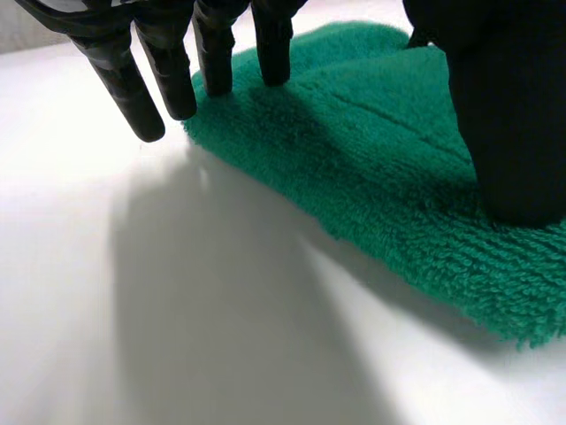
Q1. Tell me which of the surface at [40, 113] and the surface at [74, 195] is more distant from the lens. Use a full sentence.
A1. When the surface at [40, 113] and the surface at [74, 195] are compared by camera distance, the farther is the surface at [40, 113].

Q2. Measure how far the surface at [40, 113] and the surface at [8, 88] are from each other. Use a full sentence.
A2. The straight-line distance between the surface at [40, 113] and the surface at [8, 88] is 9.9 cm.

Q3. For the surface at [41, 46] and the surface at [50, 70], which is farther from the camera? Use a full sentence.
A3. Checking the surface at [41, 46] against the surface at [50, 70], the farther from the camera turns out to be the surface at [41, 46].

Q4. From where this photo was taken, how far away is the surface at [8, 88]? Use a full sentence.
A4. In camera coordinates, the surface at [8, 88] has a depth of 45.6 cm.

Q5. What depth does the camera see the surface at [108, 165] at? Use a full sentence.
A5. From where the picture was taken, the surface at [108, 165] is about 34.3 cm away.

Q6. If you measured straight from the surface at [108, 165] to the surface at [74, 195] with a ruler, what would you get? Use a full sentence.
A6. A string stretched from the surface at [108, 165] to the surface at [74, 195] would measure 4.5 cm.

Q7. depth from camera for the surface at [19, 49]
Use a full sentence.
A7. In camera coordinates, the surface at [19, 49] has a depth of 57.0 cm.

